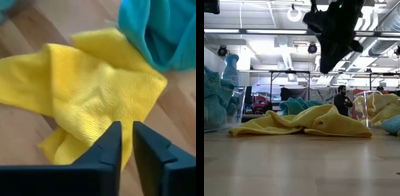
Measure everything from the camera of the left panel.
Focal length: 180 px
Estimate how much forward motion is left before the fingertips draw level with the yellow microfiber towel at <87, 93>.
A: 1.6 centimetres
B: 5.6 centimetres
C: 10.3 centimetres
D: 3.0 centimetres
C
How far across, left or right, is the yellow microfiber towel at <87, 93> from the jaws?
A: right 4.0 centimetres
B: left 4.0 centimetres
B
